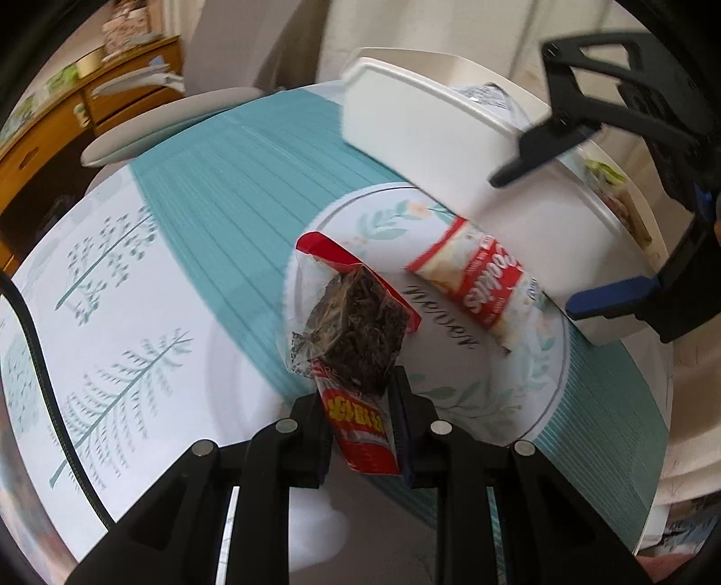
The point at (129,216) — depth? The point at (129,216) is at a depth of 151 millimeters.
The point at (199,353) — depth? The point at (199,353) is at a depth of 123 millimeters.
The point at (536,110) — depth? The point at (536,110) is at a depth of 240 millimeters.
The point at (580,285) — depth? The point at (580,285) is at a depth of 150 millimeters.
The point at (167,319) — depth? The point at (167,319) is at a depth of 126 millimeters.
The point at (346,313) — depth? The point at (346,313) is at a depth of 95 millimeters.
